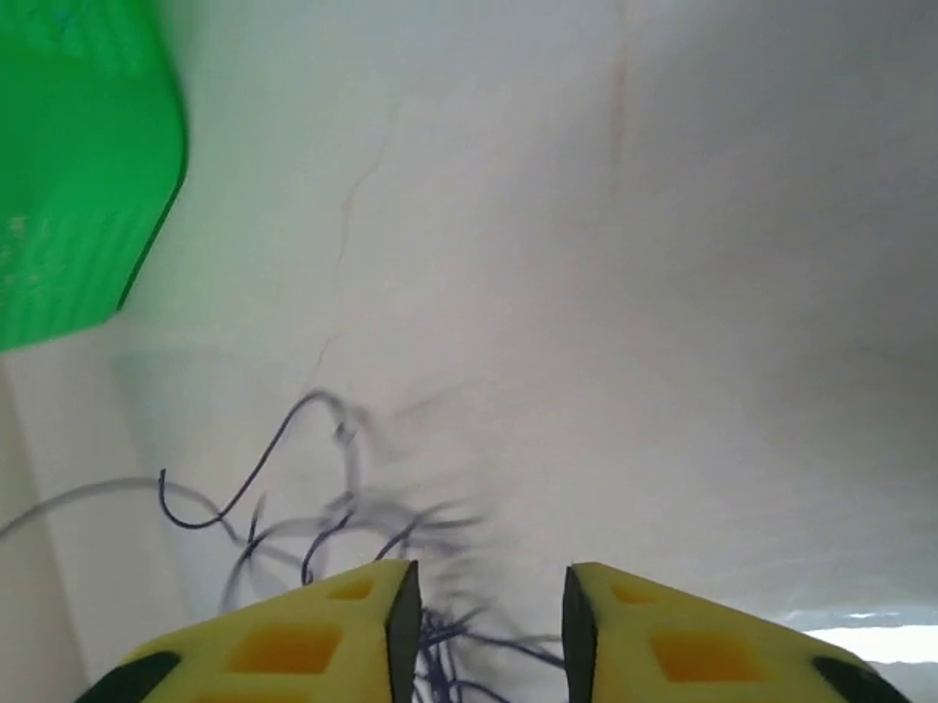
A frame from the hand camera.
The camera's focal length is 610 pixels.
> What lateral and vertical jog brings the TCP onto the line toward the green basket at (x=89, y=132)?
16.1 cm left, 4.9 cm up
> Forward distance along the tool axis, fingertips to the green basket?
approx. 18.8 cm
